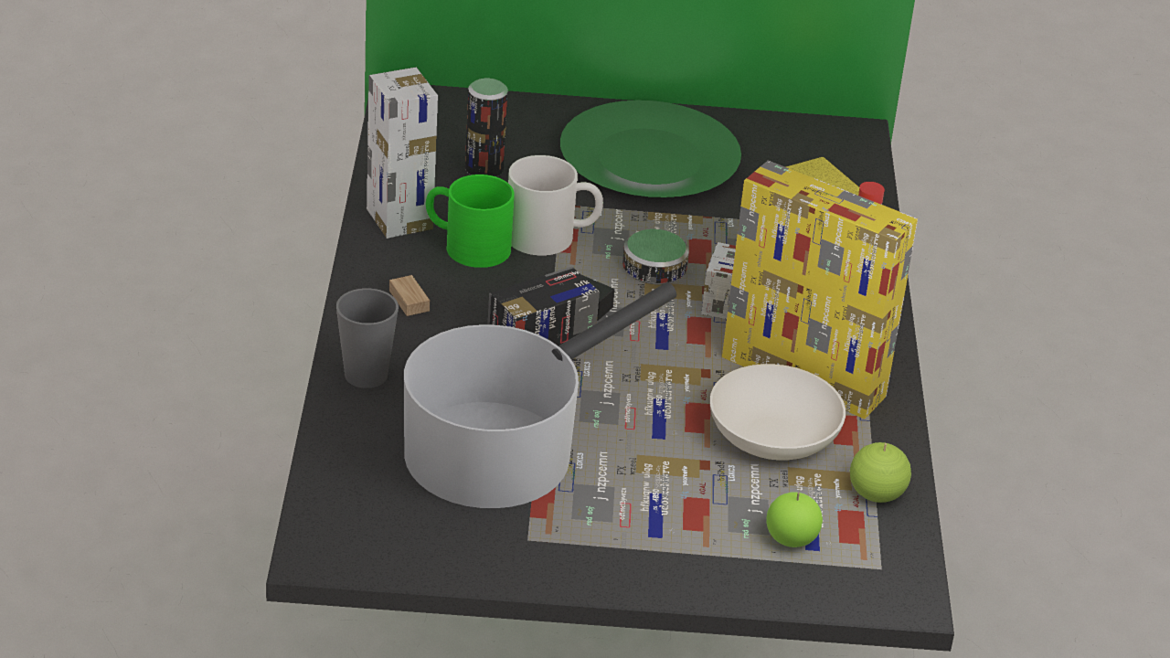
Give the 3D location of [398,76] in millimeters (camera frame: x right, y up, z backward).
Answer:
(-240, 326, -3090)

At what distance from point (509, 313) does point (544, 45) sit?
65.2 centimetres

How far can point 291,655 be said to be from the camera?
11.688ft

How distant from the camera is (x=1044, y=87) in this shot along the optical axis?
508.2 cm

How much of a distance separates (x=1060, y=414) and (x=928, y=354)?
10.41 inches

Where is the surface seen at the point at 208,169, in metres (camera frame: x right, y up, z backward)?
(-0.723, 0.307, -4.609)

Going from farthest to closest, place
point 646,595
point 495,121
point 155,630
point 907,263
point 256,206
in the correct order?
1. point 256,206
2. point 155,630
3. point 495,121
4. point 907,263
5. point 646,595

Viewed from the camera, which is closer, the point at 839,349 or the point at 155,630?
the point at 839,349

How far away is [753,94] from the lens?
3.473 meters

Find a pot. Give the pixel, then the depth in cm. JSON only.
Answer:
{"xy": [499, 397], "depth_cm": 287.9}

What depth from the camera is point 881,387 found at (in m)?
2.921

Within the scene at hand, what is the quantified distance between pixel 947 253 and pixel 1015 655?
1089 millimetres

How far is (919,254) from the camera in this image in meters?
4.537

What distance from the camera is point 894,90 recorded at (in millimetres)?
3461

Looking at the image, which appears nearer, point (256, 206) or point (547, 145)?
point (547, 145)

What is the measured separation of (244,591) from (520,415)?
96.1cm

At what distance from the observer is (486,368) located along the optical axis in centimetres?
285.6

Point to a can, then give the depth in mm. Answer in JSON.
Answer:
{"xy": [655, 256], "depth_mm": 3104}

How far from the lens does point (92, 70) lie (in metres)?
4.875
